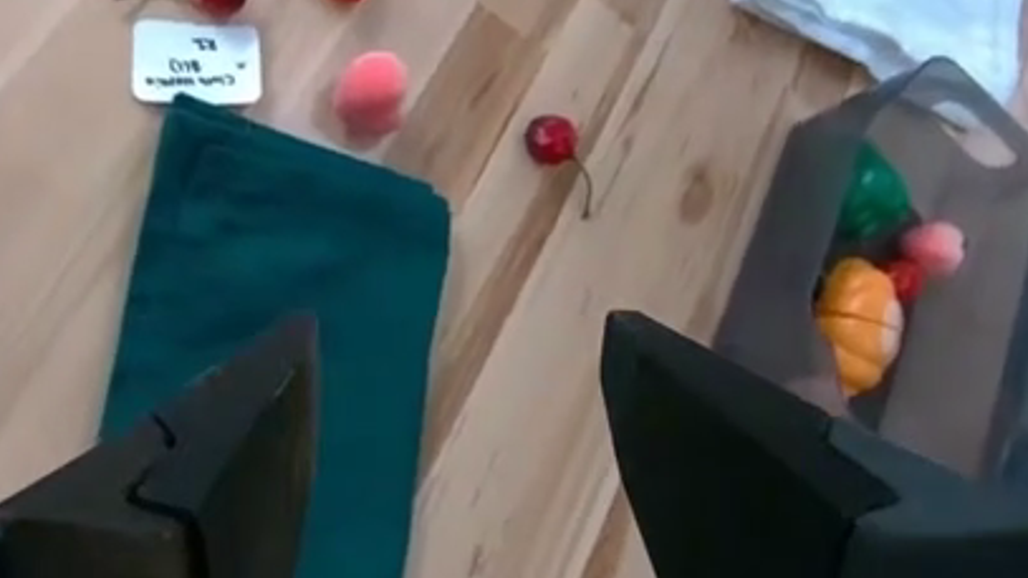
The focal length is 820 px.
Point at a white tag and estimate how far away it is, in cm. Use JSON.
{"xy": [198, 61], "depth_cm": 33.0}
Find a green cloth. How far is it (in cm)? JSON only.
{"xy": [286, 228], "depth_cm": 32.3}
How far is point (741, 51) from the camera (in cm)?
46.1
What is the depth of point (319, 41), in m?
0.357
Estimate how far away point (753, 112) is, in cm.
45.7
